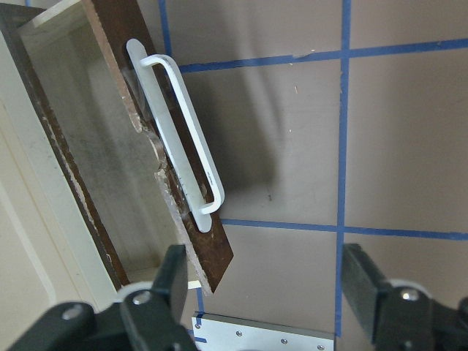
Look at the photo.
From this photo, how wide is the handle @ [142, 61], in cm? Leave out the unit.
3.9
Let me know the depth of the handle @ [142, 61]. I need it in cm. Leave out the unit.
31.9
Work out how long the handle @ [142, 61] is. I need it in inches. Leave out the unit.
6.5
